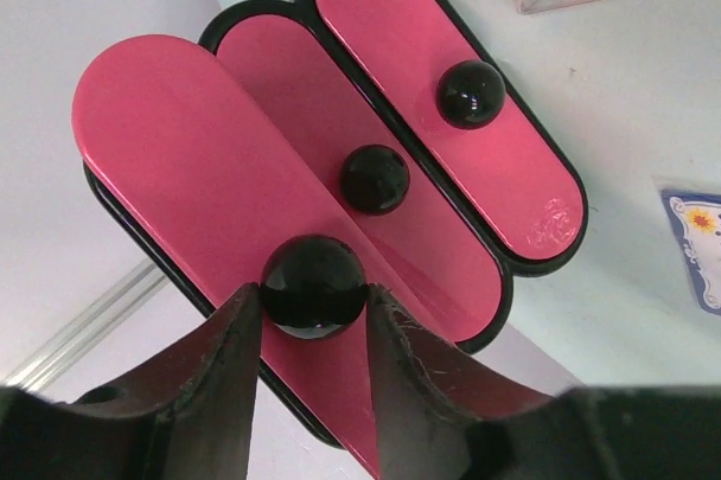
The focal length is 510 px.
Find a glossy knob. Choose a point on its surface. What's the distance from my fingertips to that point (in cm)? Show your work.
Where the fingertips would meet: at (313, 289), depth ≈ 14.9 cm
Glossy knob: at (314, 288), depth ≈ 13.9 cm
Ahead = object depth − fingertip depth = 13.9 − 14.9 = -1.0 cm
Right of the fingertips ≈ 0.0 cm
Down from the fingertips ≈ -0.1 cm
Total distance = √(ahead² + right² + down²) = √((-1.0)² + 0.0² + (-0.1)²) = 1.0 cm
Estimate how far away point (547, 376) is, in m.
0.515
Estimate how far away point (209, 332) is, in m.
0.101
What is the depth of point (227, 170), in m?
0.159
